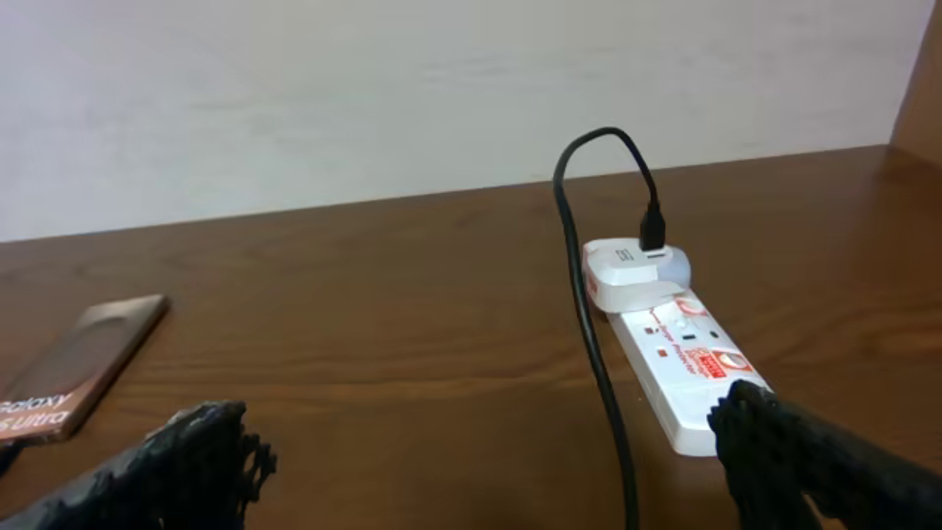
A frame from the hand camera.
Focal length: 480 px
Q1. Tell me which way, left or right, the TCP should go for the socket at (x=685, y=361).
A1. Right, as far as I can tell.

Q2. How far is the socket at (x=685, y=361) from where the picture was taken?
A2. Approximately 29.2 cm.

